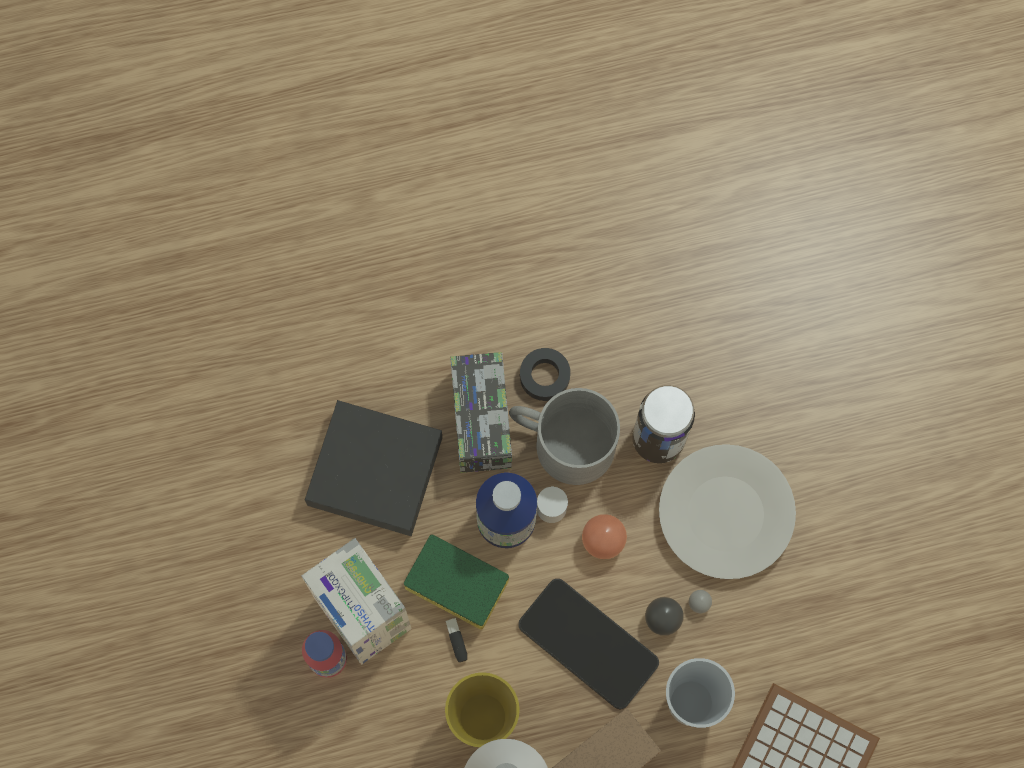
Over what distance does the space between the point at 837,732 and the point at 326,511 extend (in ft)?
2.032

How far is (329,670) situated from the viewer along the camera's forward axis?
7.142ft

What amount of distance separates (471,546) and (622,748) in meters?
0.299

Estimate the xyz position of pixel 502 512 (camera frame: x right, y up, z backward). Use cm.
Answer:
(-1.0, -13.8, -216.0)

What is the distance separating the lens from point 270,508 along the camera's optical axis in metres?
2.282

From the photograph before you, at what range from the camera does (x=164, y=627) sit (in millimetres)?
2247

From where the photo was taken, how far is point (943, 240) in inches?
93.23

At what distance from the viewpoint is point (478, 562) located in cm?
223.3

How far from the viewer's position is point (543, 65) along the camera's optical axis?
2.420m

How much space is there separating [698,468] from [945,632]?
330mm

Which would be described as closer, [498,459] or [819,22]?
[498,459]

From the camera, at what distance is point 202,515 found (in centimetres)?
228.0

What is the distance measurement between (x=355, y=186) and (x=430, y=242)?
11.3 centimetres

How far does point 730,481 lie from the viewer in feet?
7.511

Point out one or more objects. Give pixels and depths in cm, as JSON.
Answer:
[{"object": "jar", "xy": [663, 424], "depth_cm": 216.7}]

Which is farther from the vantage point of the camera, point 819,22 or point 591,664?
point 819,22

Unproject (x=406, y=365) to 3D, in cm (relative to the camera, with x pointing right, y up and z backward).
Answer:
(-12.2, 2.1, -232.5)
